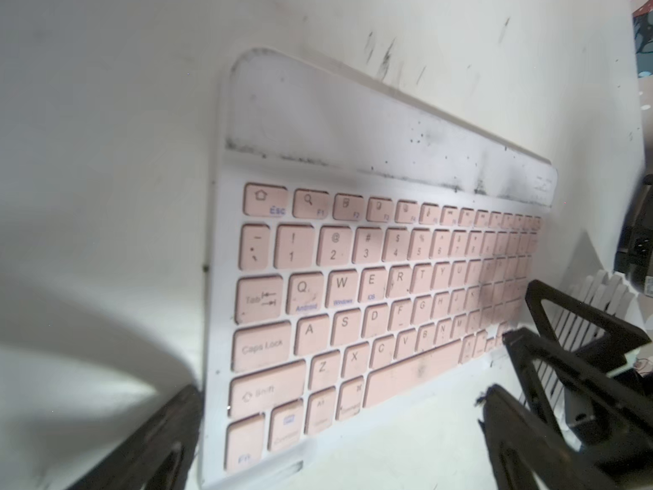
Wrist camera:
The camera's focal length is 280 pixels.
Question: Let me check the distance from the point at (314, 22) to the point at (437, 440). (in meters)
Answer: 0.249 m.

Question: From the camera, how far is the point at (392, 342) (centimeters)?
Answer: 14.4 cm.

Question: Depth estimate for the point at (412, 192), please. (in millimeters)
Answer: 128 mm.

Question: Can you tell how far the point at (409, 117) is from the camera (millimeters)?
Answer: 118 mm.

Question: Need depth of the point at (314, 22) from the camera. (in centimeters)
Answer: 8.8 cm.

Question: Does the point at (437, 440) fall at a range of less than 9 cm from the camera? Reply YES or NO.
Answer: NO.

